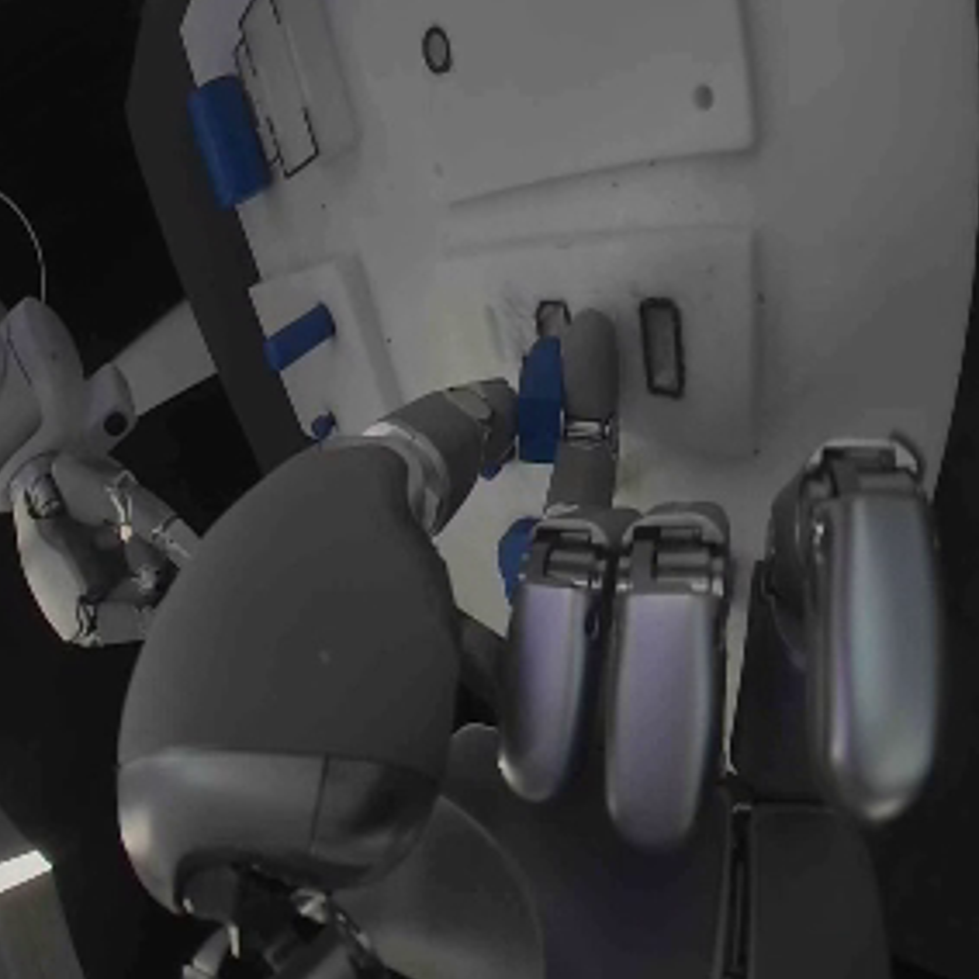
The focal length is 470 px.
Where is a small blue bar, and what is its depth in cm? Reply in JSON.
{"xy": [219, 115], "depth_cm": 20.4}
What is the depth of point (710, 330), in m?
0.108
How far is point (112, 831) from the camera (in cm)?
94.9
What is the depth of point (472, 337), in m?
0.175
